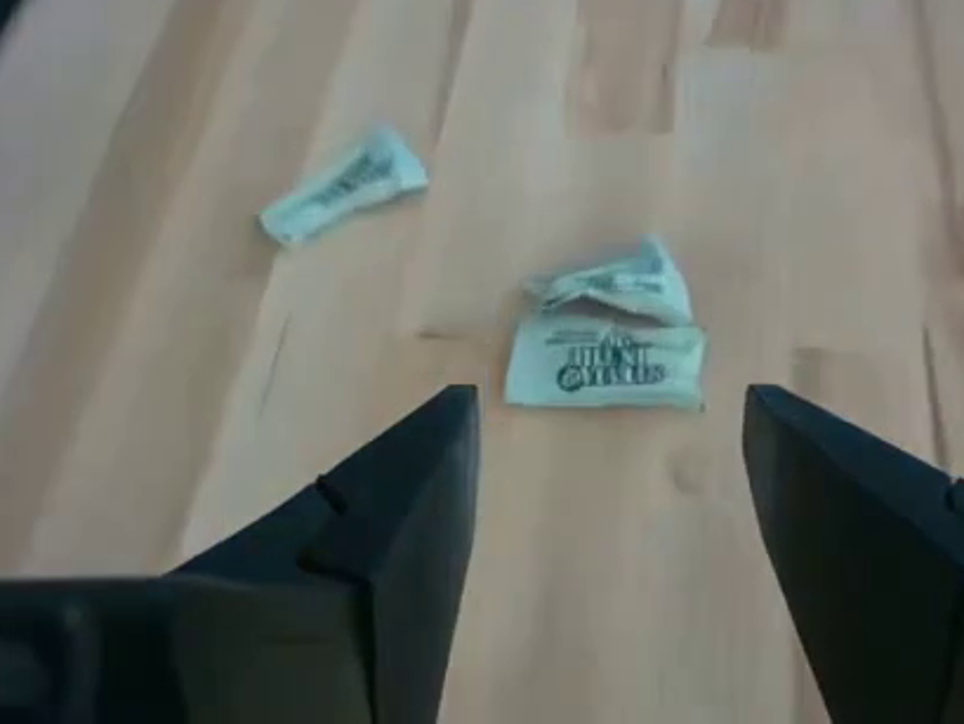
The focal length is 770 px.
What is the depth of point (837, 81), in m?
0.301
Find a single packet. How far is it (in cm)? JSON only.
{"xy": [345, 187], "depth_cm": 27.3}
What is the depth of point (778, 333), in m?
0.253
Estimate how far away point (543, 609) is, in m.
0.215
